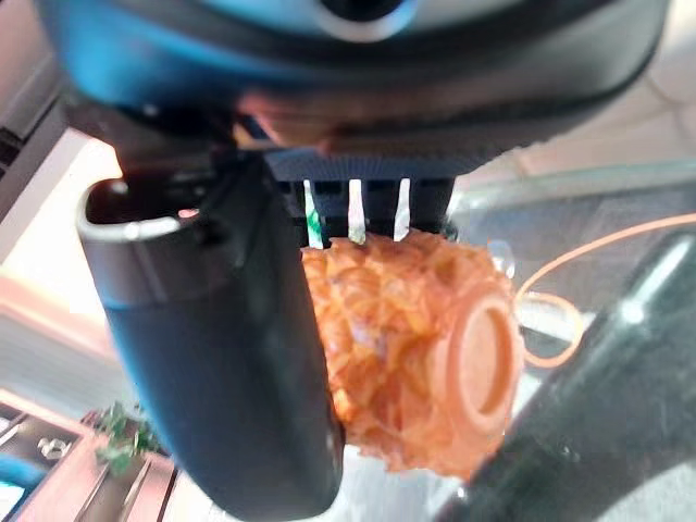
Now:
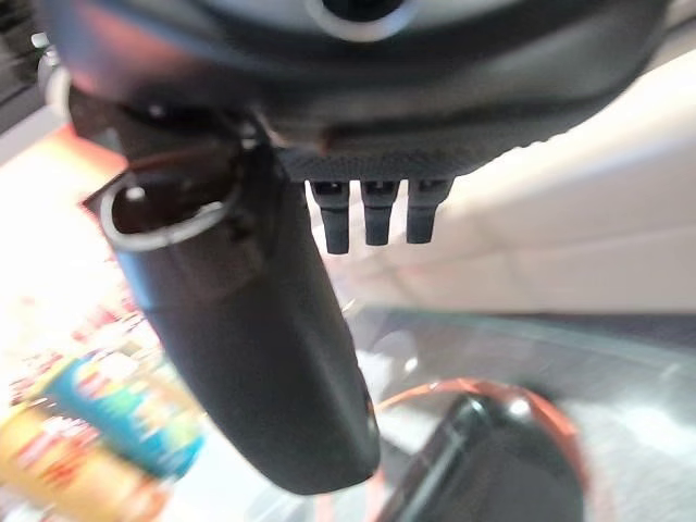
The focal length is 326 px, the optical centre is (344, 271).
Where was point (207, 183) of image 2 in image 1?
on the gripper
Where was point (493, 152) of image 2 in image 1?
on the gripper
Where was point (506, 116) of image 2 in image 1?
on the gripper
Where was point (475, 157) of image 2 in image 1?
on the gripper
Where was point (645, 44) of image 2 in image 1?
on the gripper
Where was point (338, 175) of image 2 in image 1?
on the gripper
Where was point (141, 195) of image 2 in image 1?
on the gripper
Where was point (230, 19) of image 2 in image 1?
on the gripper
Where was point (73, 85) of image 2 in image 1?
on the gripper
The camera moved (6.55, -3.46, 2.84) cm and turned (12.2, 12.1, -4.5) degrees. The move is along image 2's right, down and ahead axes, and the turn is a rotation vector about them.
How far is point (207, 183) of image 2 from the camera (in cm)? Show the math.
Same point in image 1: it moves with the camera, so can't triangulate
Depth ≈ 5.4 cm
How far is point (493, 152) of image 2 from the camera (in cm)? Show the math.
Same point in image 1: it moves with the camera, so can't triangulate
Depth ≈ 5.9 cm
